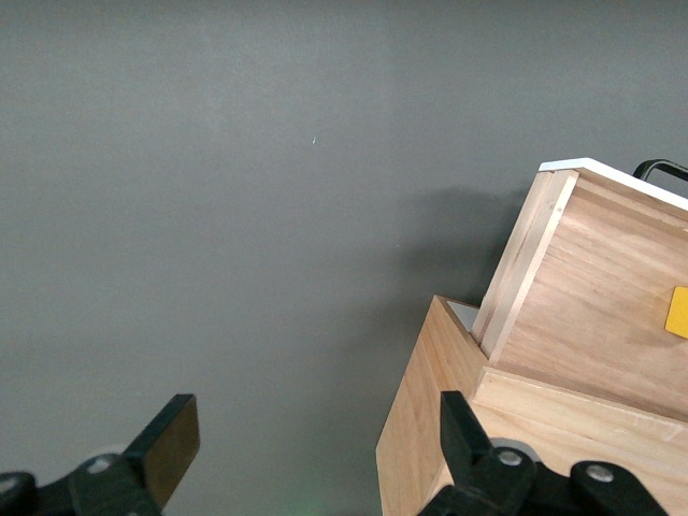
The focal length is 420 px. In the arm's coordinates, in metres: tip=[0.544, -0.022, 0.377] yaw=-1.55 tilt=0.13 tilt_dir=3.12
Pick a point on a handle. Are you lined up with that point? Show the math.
Handle: at (664, 166)
Going straight down, the gripper lands at: (340, 245)
Error right in the picture ≈ 0.308 m
Error up in the picture ≈ 0.095 m
Picture right, in the arm's axes = (cos(yaw), sin(yaw)) = (cos(-1.55), sin(-1.55)) = (0.021, -1.000)
Picture up, in the arm's axes = (-sin(yaw), cos(yaw)) = (1.000, 0.021)
Move = error right × picture right + error up × picture up = 0.308 × (0.021, -1.000) + 0.095 × (1.000, 0.021) = (0.101, -0.306) m
Target = tip + move = (0.544, -0.022) + (0.101, -0.306) = (0.645, -0.328) m
Distance to move = √(0.101² + (-0.306)²) = 0.322 m
Lined up (within 0.02 m)? 0.322 ≥ 0.02, so no
